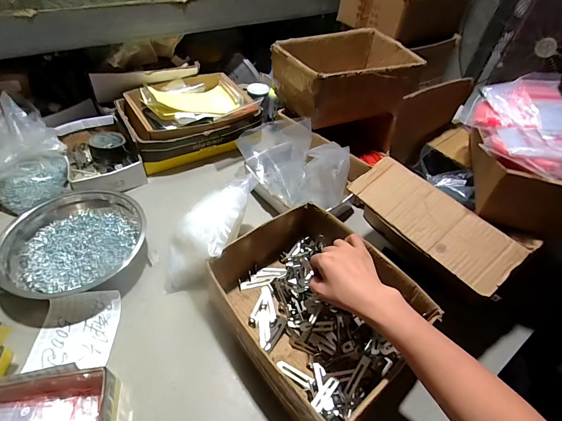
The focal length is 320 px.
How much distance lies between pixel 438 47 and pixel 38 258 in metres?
1.21

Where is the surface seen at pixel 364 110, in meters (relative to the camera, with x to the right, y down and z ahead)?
(0.208, -0.250, 0.792)

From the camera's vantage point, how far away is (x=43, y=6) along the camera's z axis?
0.65m

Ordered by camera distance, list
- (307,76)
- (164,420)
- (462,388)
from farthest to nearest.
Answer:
(307,76) > (164,420) > (462,388)

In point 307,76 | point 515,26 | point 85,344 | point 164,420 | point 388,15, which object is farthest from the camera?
point 515,26

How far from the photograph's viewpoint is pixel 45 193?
709 millimetres

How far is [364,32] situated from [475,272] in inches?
29.19

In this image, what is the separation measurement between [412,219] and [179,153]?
1.911 feet

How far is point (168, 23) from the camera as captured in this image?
82.4cm

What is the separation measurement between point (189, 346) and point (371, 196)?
0.42m

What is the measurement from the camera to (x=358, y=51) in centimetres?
93.8

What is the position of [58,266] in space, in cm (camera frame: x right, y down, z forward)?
(-42.1, 10.6, 59.9)

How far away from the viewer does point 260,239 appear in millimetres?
602

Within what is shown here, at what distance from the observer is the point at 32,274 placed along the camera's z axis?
1.909ft

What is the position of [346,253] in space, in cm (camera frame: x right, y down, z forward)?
(9.1, 6.0, 44.1)

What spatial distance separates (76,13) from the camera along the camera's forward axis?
2.329 feet

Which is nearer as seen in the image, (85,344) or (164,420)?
(164,420)

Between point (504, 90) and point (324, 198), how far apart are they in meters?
0.39

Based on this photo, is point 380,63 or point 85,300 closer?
point 85,300

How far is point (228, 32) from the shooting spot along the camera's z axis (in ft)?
4.20

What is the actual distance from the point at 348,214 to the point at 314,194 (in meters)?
0.12

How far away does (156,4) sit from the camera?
0.77 m

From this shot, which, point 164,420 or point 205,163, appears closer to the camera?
point 164,420
